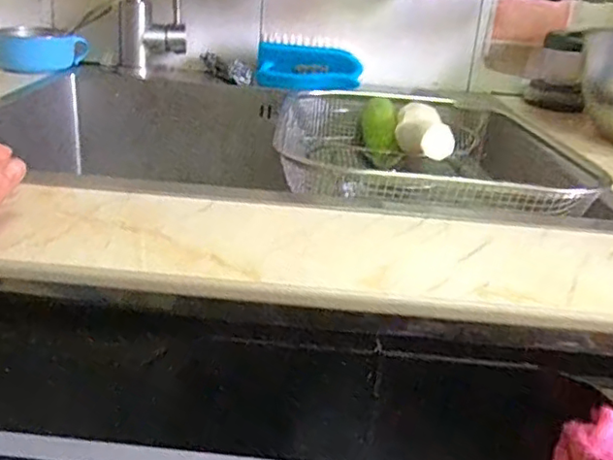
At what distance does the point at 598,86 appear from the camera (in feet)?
2.123

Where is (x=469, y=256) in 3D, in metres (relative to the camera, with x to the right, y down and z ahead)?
(0.100, 0.014, 0.379)

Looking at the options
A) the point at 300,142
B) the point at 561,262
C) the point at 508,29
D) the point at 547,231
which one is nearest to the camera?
the point at 561,262

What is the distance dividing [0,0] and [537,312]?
0.806 m

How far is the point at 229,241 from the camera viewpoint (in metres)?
0.371

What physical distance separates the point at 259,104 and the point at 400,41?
0.227 meters

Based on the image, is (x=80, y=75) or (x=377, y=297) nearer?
(x=377, y=297)

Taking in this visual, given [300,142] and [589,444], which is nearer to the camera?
[589,444]

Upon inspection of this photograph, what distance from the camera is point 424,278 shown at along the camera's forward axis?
352 mm

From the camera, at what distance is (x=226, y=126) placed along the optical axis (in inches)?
31.67

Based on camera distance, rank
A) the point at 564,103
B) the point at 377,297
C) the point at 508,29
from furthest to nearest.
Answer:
1. the point at 508,29
2. the point at 564,103
3. the point at 377,297

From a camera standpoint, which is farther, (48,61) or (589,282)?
(48,61)

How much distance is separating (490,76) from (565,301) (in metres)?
0.578

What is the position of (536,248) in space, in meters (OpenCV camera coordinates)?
(0.148, 0.010, 0.398)

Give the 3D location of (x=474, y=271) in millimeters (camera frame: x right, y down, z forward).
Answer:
(98, 22, 361)

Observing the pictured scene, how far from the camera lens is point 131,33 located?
2.556ft

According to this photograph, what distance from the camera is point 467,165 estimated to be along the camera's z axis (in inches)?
27.16

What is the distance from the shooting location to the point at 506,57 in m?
0.835

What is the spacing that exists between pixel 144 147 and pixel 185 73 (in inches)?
5.07

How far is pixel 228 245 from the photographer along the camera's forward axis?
1.202ft

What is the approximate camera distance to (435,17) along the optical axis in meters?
0.825

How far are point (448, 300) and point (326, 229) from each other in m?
0.094

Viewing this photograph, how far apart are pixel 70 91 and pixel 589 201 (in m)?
0.629
